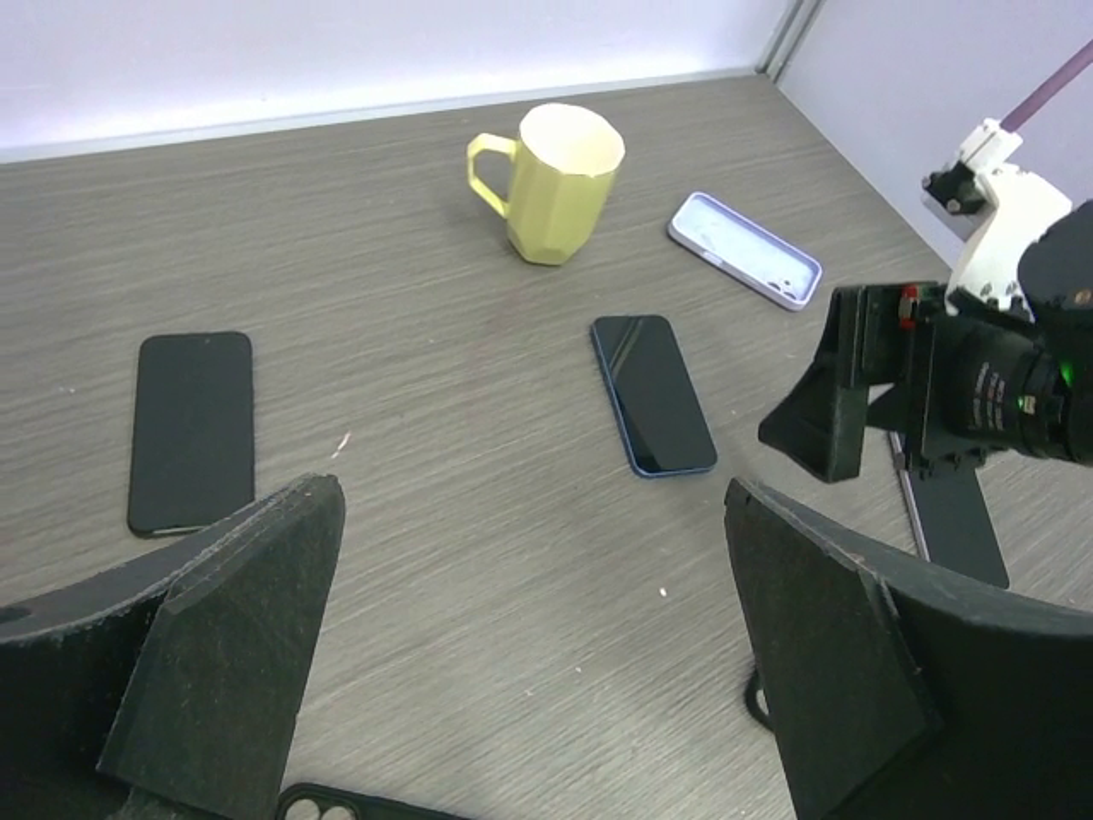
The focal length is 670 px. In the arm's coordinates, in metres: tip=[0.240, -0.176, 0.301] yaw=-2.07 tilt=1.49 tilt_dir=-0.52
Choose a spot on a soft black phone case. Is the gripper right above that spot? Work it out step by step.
Soft black phone case: pixel (309, 793)
Where the gripper would land: (429, 729)
Offset right in the image ≈ -0.059 m
Offset up in the image ≈ -0.033 m
Image right, in the arm's axes = (cos(yaw), sin(yaw)) = (cos(-2.07), sin(-2.07)) = (-0.479, -0.878)
Image up, in the arm's axes = (-sin(yaw), cos(yaw)) = (0.878, -0.479)
Move = offset right · image right + offset up · image up = -0.059 · (-0.479, -0.878) + (-0.033) · (0.878, -0.479) = (-0.001, 0.068) m
Target = tip + move = (0.240, -0.176) + (-0.001, 0.068) = (0.239, -0.108) m
Distance to move = √((-0.001)² + 0.068²) = 0.068 m
Lined up (within 0.02 m)? 0.068 ≥ 0.02, so no
